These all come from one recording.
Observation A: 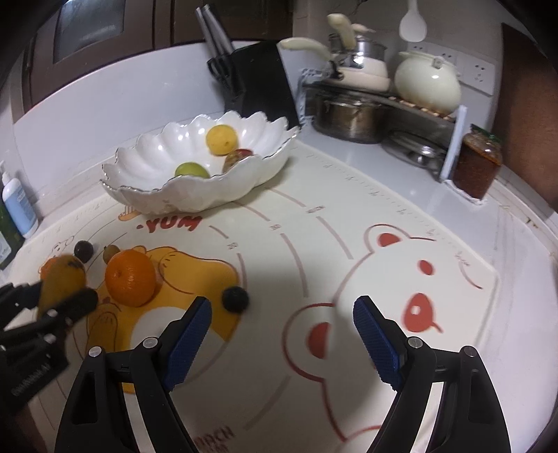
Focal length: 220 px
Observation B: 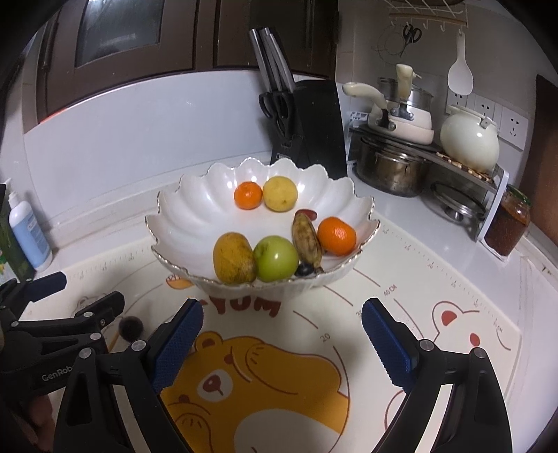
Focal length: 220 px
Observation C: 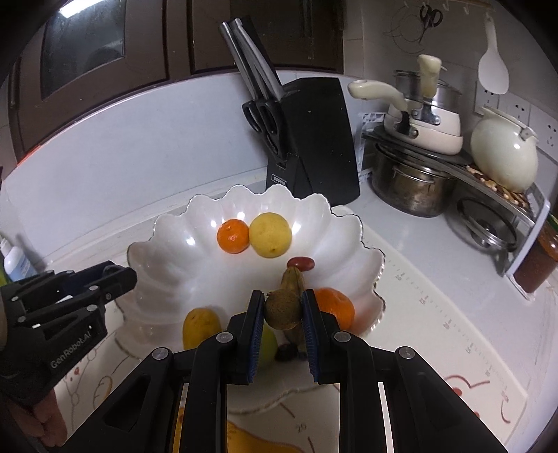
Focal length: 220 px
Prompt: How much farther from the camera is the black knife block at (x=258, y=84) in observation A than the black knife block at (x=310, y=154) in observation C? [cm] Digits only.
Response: 5

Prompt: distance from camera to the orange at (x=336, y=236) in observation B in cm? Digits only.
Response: 23

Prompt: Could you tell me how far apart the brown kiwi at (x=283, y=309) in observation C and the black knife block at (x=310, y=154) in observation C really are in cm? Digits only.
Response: 24

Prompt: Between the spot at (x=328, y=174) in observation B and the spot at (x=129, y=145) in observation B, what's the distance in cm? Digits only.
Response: 40

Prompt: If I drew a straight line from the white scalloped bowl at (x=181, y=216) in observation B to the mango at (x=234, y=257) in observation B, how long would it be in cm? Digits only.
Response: 14

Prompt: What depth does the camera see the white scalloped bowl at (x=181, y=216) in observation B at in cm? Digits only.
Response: 28

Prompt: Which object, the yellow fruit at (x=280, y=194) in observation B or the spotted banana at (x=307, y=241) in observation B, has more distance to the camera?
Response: yellow fruit

